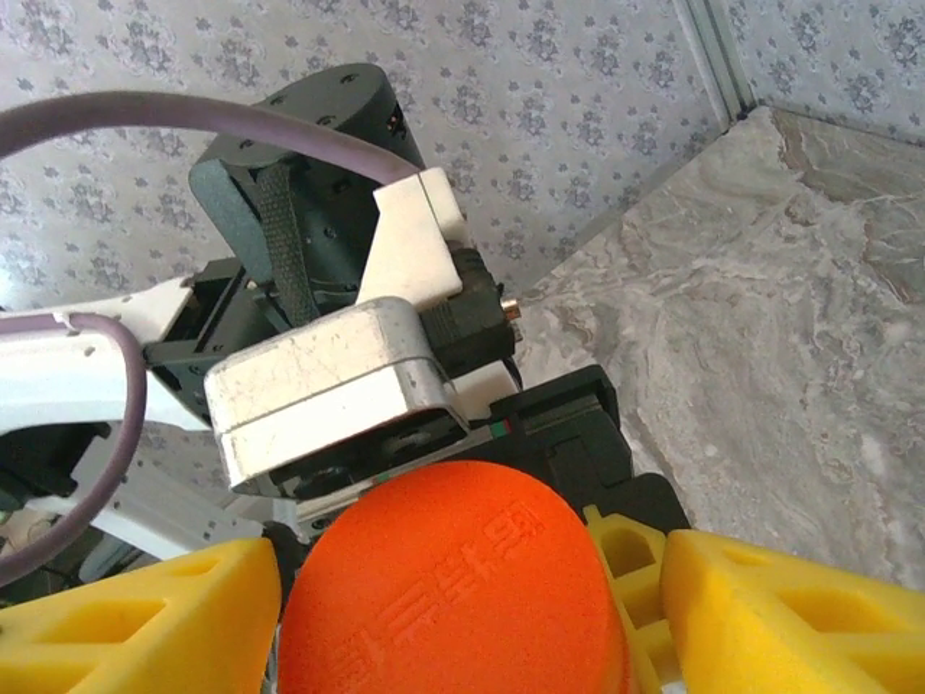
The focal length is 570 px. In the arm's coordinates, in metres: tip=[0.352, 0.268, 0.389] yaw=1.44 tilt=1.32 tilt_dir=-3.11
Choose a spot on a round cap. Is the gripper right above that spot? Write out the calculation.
Round cap: at (460, 579)
Where the gripper would land: (470, 561)
Gap right in the image ≈ 0.004 m
Gap up in the image ≈ -0.009 m
Image right, in the arm's axes = (cos(yaw), sin(yaw)) = (cos(1.44), sin(1.44)) = (0.130, 0.991)
Image up, in the arm's axes = (-sin(yaw), cos(yaw)) = (-0.991, 0.130)
Move = gap right × image right + gap up × image up = 0.004 × (0.130, 0.991) + (-0.009) × (-0.991, 0.130) = (0.009, 0.003) m
New position = tip + move = (0.352, 0.268) + (0.009, 0.003) = (0.361, 0.271) m
Length of the move = √(0.009² + 0.003²) = 0.009 m
Lined up (within 0.02 m)? 0.009 < 0.02, so yes
